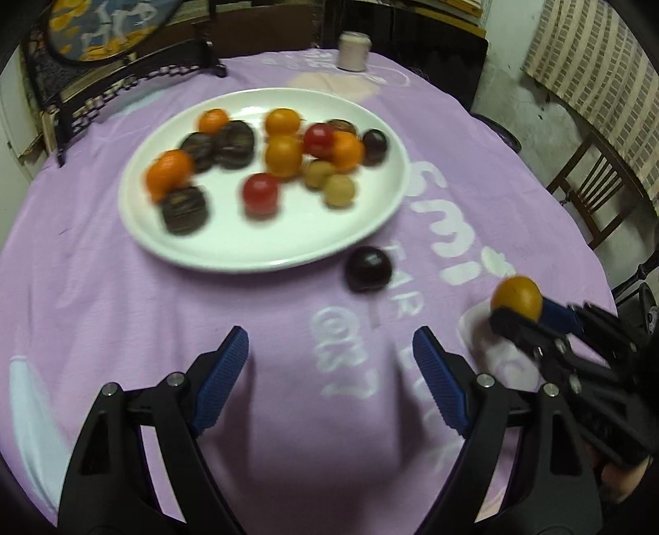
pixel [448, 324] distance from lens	15.9 cm
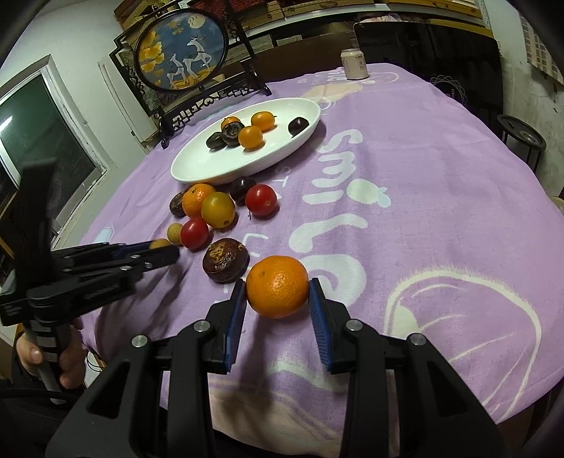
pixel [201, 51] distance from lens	46.8 cm
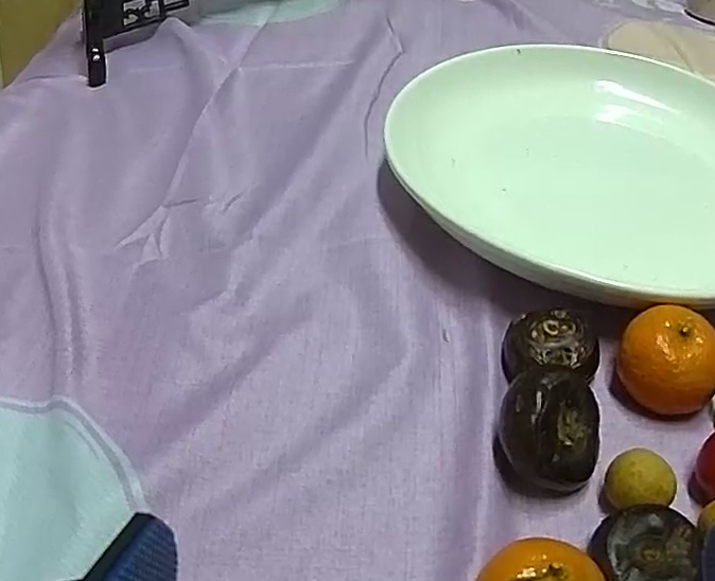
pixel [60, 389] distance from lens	26.1 cm
